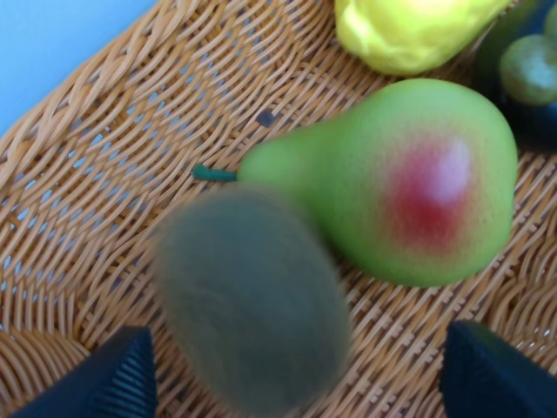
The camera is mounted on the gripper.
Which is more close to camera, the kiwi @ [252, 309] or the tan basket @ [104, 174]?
kiwi
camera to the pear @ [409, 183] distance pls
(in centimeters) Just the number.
16.0
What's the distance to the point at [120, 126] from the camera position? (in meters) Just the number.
0.193
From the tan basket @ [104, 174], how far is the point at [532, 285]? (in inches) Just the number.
6.6
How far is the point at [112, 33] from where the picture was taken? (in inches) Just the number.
10.0
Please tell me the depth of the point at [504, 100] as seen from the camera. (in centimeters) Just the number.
20.0
